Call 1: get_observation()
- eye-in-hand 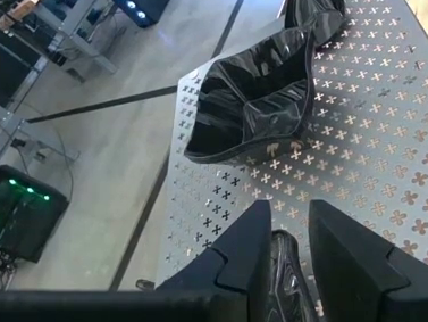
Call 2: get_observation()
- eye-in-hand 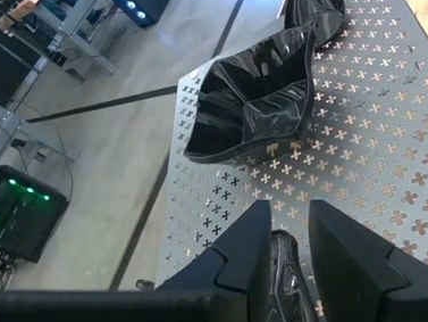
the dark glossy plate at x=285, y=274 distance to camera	0.2 metres.
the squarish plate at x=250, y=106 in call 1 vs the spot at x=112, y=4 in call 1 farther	The spot at x=112, y=4 in call 1.
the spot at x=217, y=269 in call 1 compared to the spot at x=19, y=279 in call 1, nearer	The spot at x=217, y=269 in call 1.
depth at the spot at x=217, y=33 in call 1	2.6 metres.
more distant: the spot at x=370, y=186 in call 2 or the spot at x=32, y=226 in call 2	The spot at x=32, y=226 in call 2.
